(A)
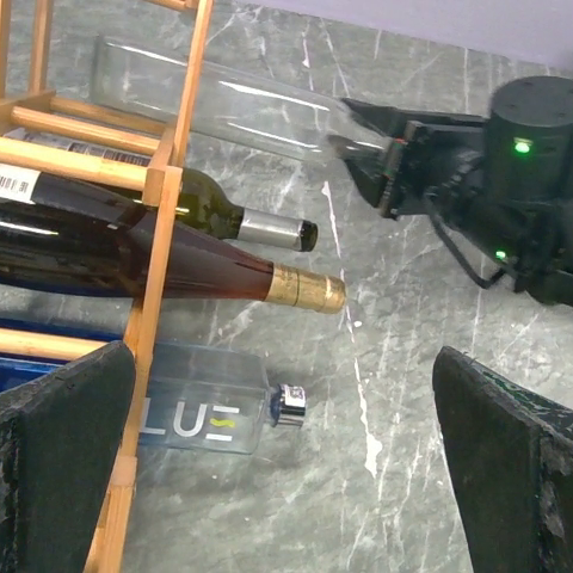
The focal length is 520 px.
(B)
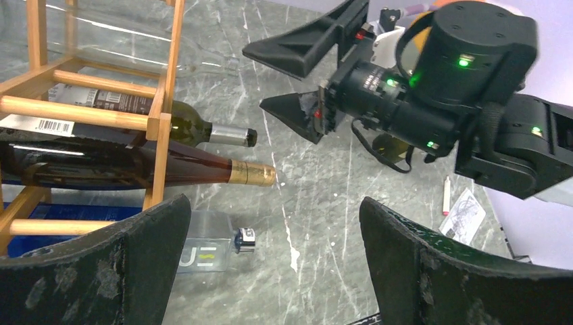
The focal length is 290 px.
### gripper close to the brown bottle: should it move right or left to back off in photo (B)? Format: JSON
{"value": "right"}

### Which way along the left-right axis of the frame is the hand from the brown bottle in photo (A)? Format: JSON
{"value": "right"}

